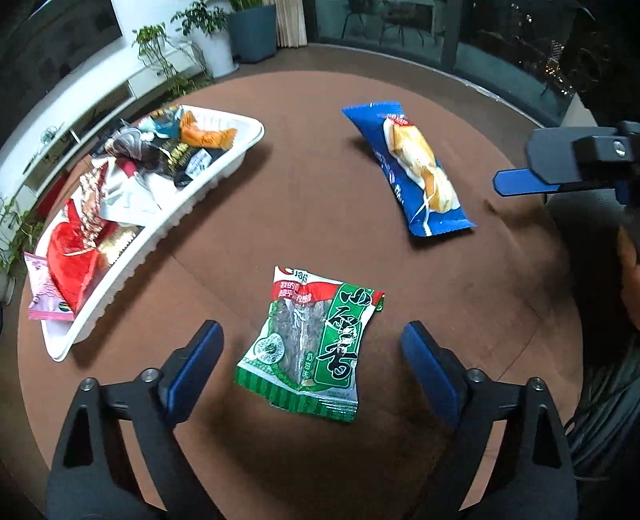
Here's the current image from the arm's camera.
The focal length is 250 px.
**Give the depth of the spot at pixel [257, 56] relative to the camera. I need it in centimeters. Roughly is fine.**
143 centimeters

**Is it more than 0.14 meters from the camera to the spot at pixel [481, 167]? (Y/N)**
Y

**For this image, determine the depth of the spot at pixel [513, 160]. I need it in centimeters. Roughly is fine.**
88 centimeters

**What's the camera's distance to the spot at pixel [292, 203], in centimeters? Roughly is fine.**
17 centimeters

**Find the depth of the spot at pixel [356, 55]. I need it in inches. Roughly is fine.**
60 inches

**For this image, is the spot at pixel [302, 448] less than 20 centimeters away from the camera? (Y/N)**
Y

